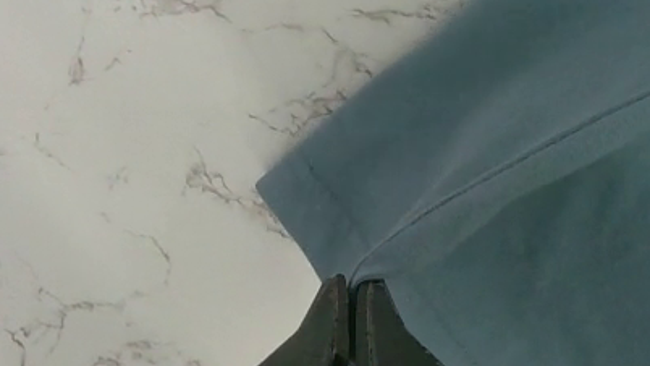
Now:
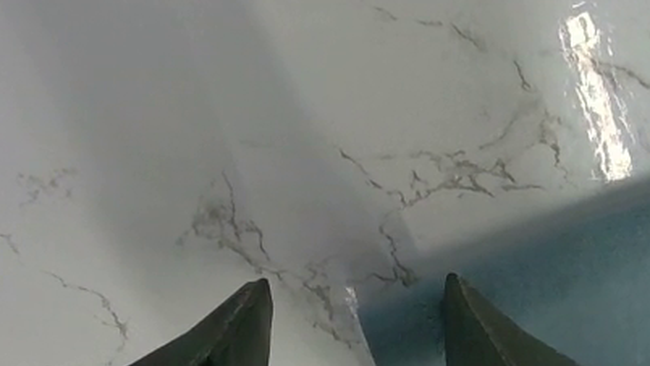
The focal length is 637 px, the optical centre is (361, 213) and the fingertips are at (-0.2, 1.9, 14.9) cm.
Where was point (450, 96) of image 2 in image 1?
[295, 63]
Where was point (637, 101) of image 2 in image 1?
[406, 26]
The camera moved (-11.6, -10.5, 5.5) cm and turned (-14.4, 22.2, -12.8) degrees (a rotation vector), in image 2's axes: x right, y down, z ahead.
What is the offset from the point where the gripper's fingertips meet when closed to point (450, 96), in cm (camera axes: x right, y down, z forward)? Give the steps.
In image 1: (295, 63)
Lens distortion: small
With the camera's turn undone = (295, 63) rotated by (14.4, -22.2, 12.8) degrees = (65, -199)
Shift in x = 65 − 450 = -385 px
Pixels from centre = 65 − 361 = -296 px
Depth = (focal length × move right − pixels from centre × move ahead) ÷ shift = (637 × (-11.6) − (-296) × 5.5) ÷ (-385) = (-7389.2 − (-1628)) ÷ (-385) = -5761.2 ÷ (-385) = 15.0 cm
Right of the camera = (x − centre x) × depth ÷ focal length = (450 − 361) × 15.0 ÷ 637 = 2.1 cm
Down from the camera = (y − centre y) × depth ÷ focal length = (96 − 213) × 15.0 ÷ 637 = -2.8 cm
Offset = (right, down, depth) − fingertips = (2.1, -2.8, 15.0) − (-0.2, 1.9, 14.9) = (2.3, -4.7, 0.1) cm
If I closed now, would that point be between the fingertips? no
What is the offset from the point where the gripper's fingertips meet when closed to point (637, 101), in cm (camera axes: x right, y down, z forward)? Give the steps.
In image 1: (406, 26)
Lens distortion: small
With the camera's turn undone = (406, 26) rotated by (14.4, -22.2, 12.8) degrees = (212, -191)
Shift in x = 212 − 637 = -425 px
Pixels from centre = 212 − 361 = -149 px
Depth = (focal length × move right − pixels from centre × move ahead) ÷ shift = (637 × (-11.6) − (-149) × 5.5) ÷ (-425) = (-7389.2 − (-819.5)) ÷ (-425) = -6569.7 ÷ (-425) = 15.5 cm
Right of the camera = (x − centre x) × depth ÷ focal length = (637 − 361) × 15.5 ÷ 637 = 6.7 cm
Down from the camera = (y − centre y) × depth ÷ focal length = (101 − 213) × 15.5 ÷ 637 = -2.7 cm
Offset = (right, down, depth) − fingertips = (6.7, -2.7, 15.5) − (-0.2, 1.9, 14.9) = (6.9, -4.6, 0.6) cm
If I closed now, would that point be between the fingertips? no
